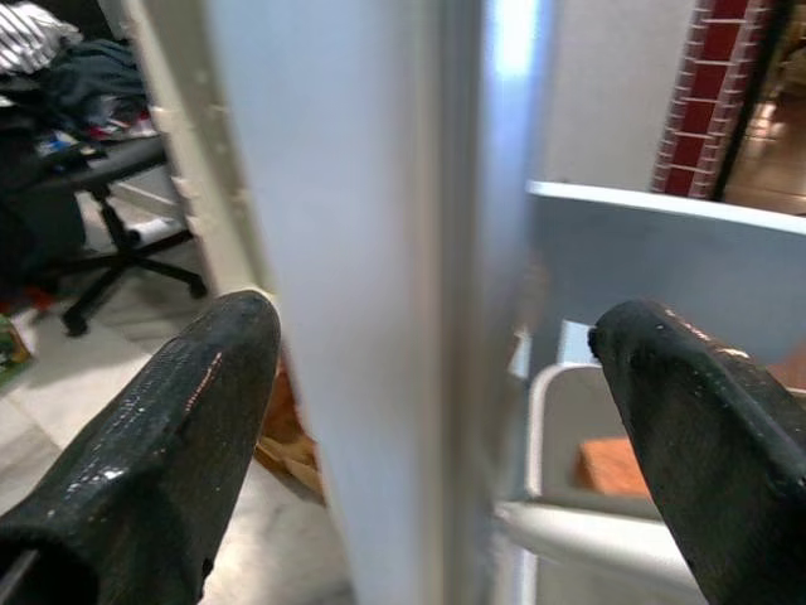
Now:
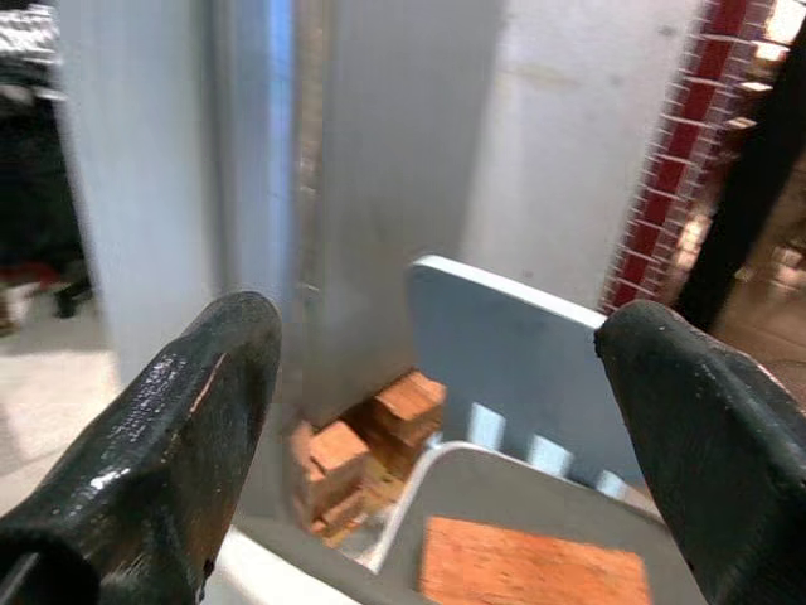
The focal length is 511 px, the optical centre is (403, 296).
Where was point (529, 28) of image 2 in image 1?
out of view
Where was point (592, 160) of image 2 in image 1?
[624, 44]
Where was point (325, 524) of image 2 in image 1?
hidden
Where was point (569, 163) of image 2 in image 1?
[598, 53]
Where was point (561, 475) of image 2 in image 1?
hidden
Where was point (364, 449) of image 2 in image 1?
hidden
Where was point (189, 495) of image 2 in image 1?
on the gripper
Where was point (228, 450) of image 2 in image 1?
on the gripper
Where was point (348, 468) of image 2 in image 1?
hidden
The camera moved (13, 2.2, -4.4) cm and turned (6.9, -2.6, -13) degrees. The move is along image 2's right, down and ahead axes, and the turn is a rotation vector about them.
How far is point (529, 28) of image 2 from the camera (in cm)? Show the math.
In image 1: out of view, so can't triangulate
Estimated depth ≈ 86.0 cm
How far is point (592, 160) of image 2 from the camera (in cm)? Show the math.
In image 1: (624, 44)
Lens distortion: small
Without the rotation = (624, 44) rotated by (-6.9, 2.6, 13) degrees = (685, 168)
Shift in x = 685 − 592 = 93 px
Pixels from centre = 685 − 403 = 282 px
Depth = (focal length × move right − pixels from centre × move ahead) ÷ shift = (511 × 13 − 282 × (-4.4)) ÷ 93 = (6643 − (-1240.8)) ÷ 93 = 7883.8 ÷ 93 = 84.8 cm
